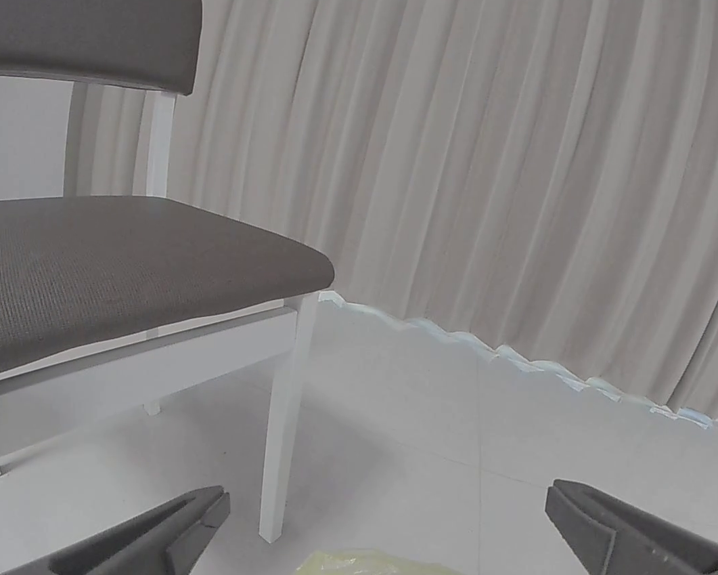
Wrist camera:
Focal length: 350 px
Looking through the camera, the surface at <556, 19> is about 3 ft away.
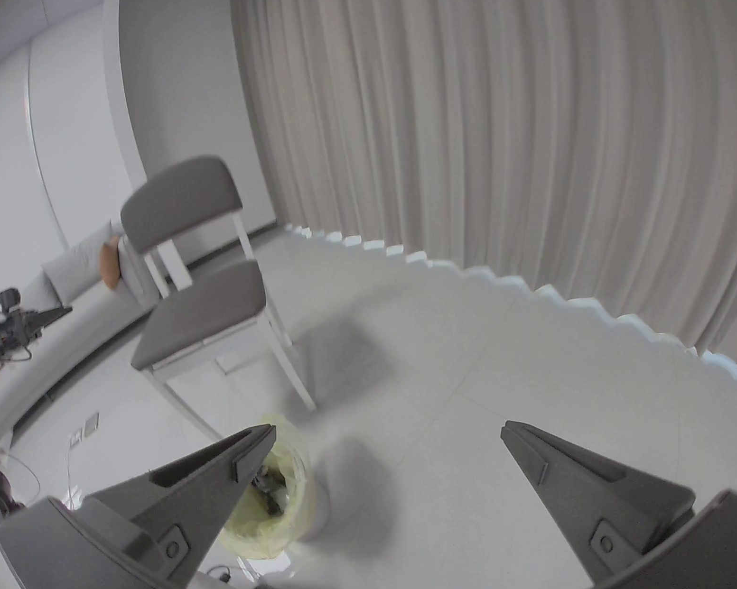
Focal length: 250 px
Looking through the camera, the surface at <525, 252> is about 3 ft away.
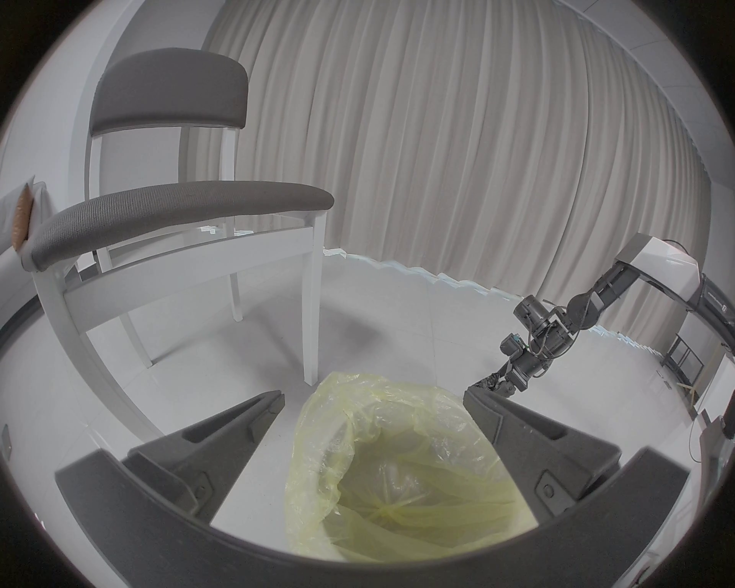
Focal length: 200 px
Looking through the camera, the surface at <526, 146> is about 3 ft away.
